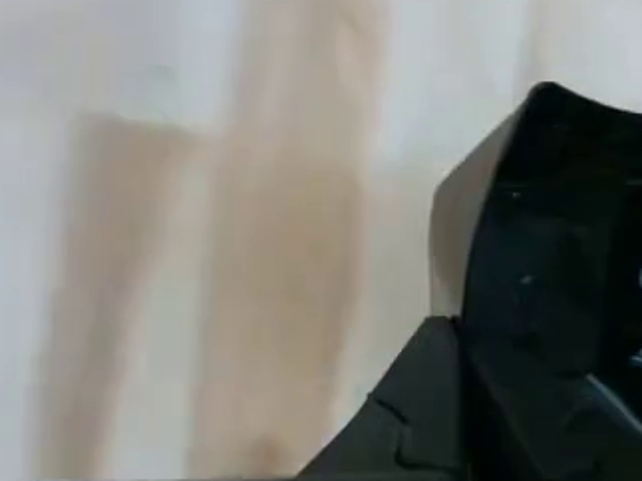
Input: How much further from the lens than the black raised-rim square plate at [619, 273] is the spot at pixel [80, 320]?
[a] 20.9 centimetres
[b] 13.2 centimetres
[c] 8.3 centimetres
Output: [c] 8.3 centimetres
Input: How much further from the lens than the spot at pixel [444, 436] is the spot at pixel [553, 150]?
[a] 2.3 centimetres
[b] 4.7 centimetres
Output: [b] 4.7 centimetres
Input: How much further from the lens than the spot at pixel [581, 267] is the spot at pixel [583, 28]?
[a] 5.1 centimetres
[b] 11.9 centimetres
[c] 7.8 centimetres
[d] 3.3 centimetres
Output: [c] 7.8 centimetres
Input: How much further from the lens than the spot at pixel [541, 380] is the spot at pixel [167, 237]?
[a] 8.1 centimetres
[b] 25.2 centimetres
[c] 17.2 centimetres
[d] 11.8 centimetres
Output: [d] 11.8 centimetres
